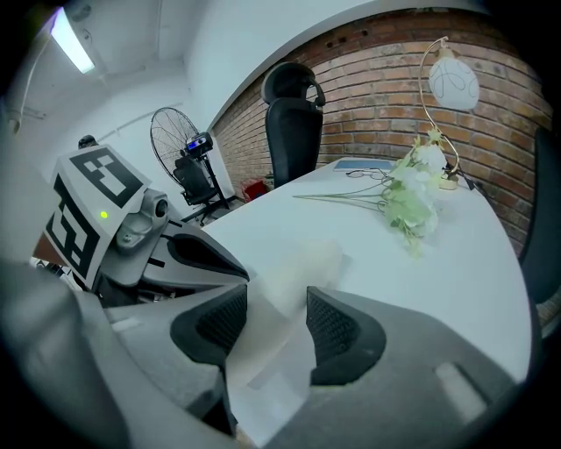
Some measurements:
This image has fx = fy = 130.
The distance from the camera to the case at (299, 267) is 0.168 metres.
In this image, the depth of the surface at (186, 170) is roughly 1.959 metres.
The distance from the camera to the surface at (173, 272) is 0.089 metres.
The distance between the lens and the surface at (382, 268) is 0.130 metres.
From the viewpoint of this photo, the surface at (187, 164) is 1.956 metres away.
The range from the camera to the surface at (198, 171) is 2.055 metres.
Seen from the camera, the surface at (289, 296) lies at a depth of 0.138 metres.
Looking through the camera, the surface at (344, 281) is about 0.135 metres away.
